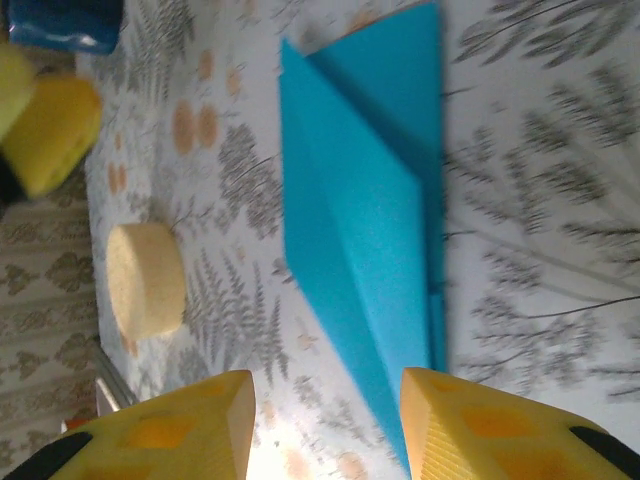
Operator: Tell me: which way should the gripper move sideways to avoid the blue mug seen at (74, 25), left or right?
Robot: right
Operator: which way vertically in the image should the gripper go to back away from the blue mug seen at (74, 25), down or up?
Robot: down
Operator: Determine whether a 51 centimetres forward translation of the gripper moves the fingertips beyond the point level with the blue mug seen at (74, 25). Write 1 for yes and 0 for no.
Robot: 1
